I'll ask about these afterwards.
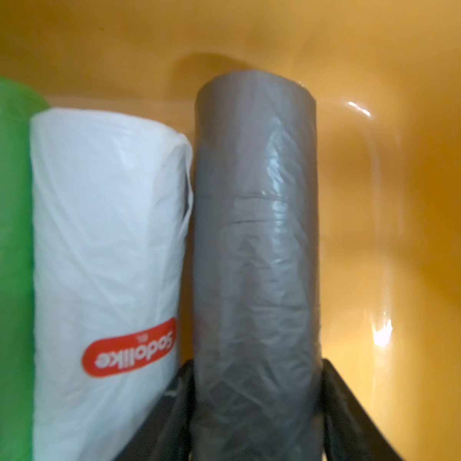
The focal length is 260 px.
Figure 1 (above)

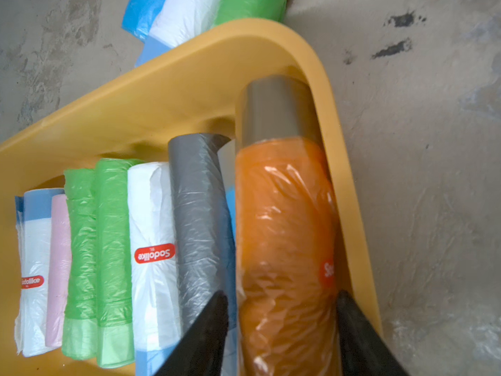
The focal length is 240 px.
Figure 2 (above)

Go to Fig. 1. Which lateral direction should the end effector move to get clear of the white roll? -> right
